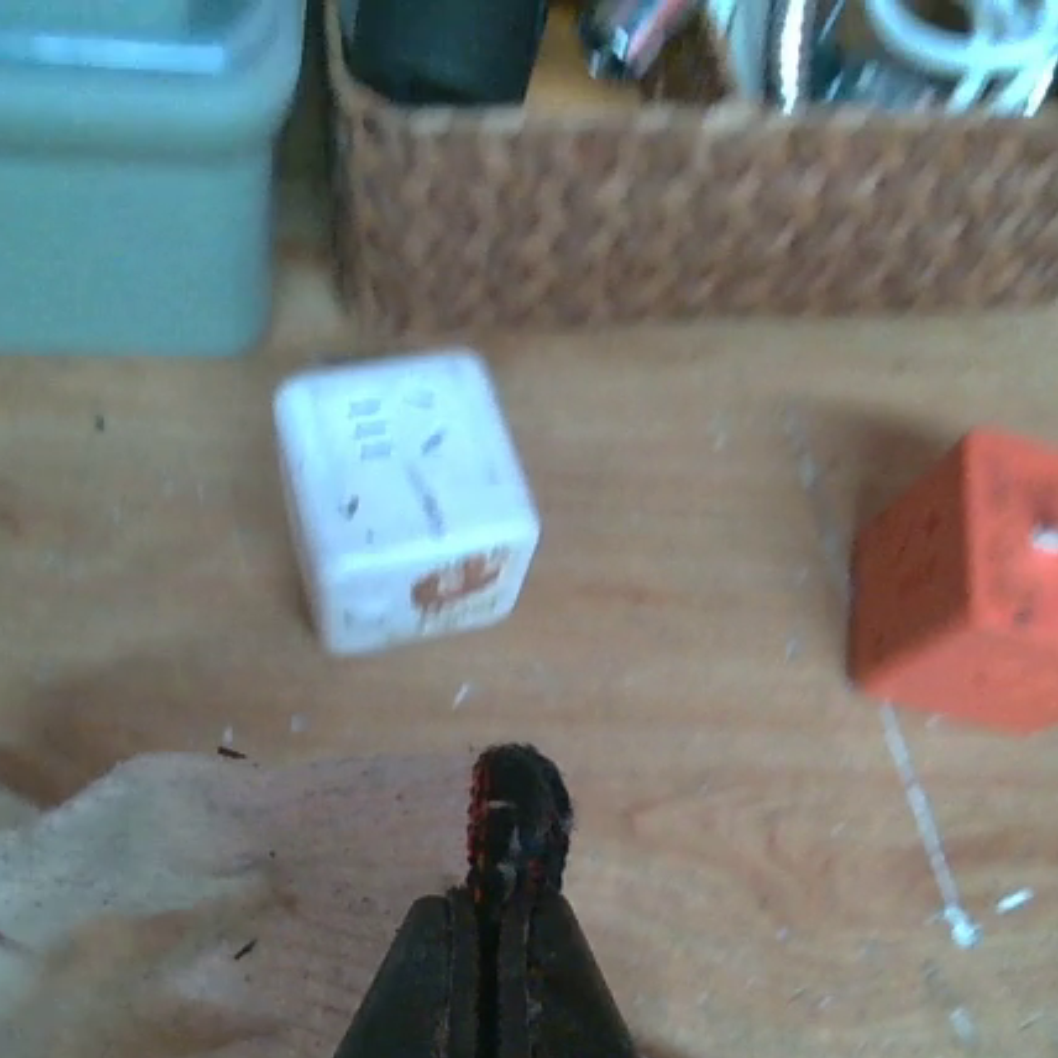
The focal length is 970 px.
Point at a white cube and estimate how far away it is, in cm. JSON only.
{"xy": [406, 493], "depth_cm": 23.1}
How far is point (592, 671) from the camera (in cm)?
28.0
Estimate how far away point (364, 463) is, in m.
0.232
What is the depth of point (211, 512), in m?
0.285
